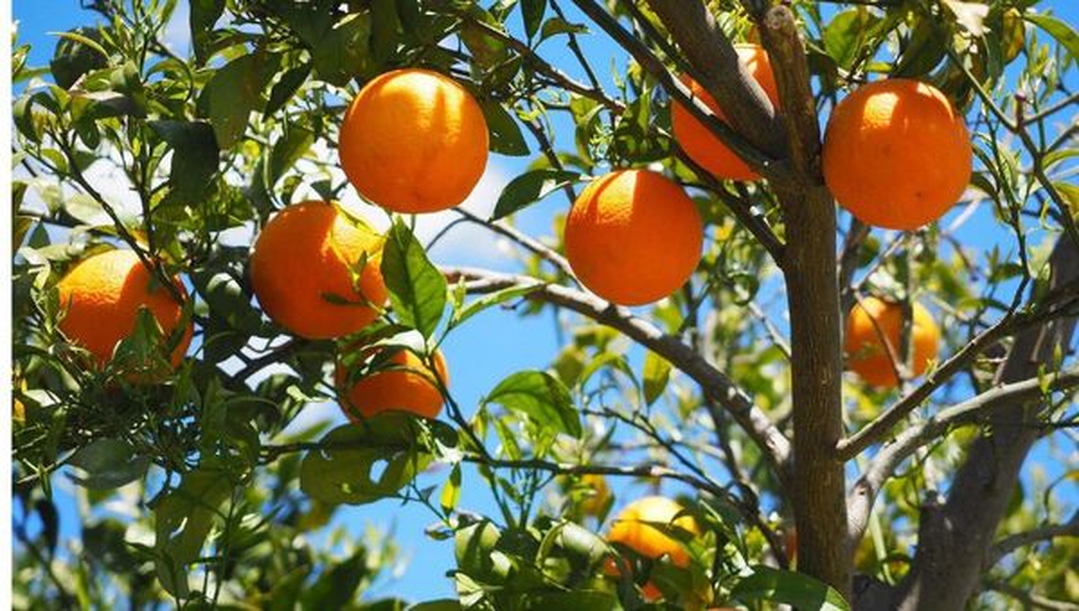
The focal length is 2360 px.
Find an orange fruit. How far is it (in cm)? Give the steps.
Position in the image: (896, 153)
Opposite edges: (851, 92), (943, 214)
Size in pixels = √((943 - 851)² + (214 - 92)²) = 153 px
Actual size ≈ 7.3 cm
Distance = focal length · actual size / size in pixels = 2360 · 7.3 / 153 = 112.6 cm
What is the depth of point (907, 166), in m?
1.124
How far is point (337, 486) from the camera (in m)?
1.286
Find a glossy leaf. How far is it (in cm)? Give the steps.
Position in the image: (412, 281)
Opposite edges: (394, 225), (430, 335)
Size in pixels = √((430 - 394)² + (335 - 225)²) = 116 px
Actual size ≈ 6.0 cm
Distance = focal length · actual size / size in pixels = 2360 · 6.0 / 116 = 122.1 cm
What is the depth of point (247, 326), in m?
1.286
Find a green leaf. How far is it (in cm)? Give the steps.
Position in the image: (360, 460)
Opposite edges: (301, 486), (414, 441)
Size in pixels = √((414 - 301)² + (486 - 441)²) = 122 px
Actual size ≈ 6.7 cm
Distance = focal length · actual size / size in pixels = 2360 · 6.7 / 122 = 129.6 cm
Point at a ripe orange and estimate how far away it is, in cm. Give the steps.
Position in the image: (414, 142)
Opposite edges: (340, 130), (486, 153)
Size in pixels = √((486 - 340)² + (153 - 130)²) = 148 px
Actual size ≈ 7.2 cm
Distance = focal length · actual size / size in pixels = 2360 · 7.2 / 148 = 114.8 cm
